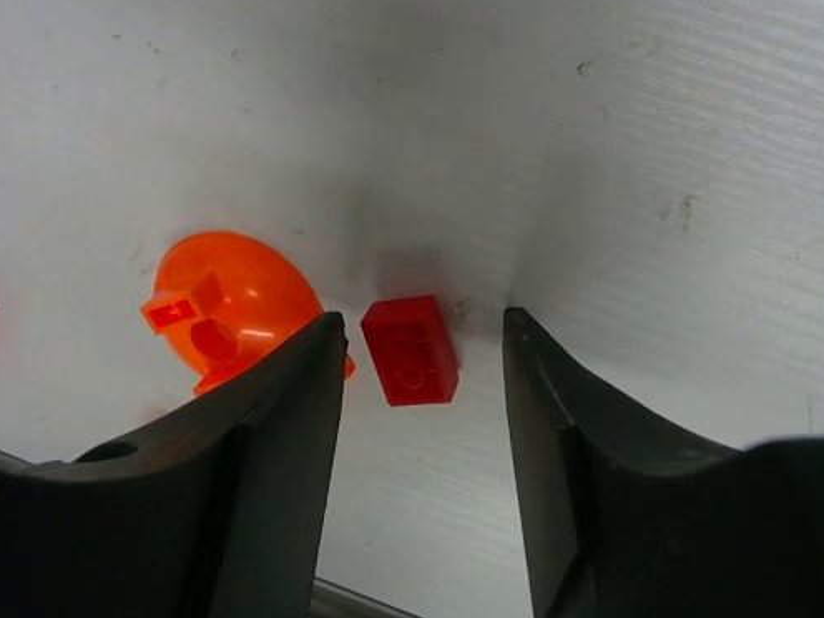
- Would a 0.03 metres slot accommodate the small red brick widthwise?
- Yes.
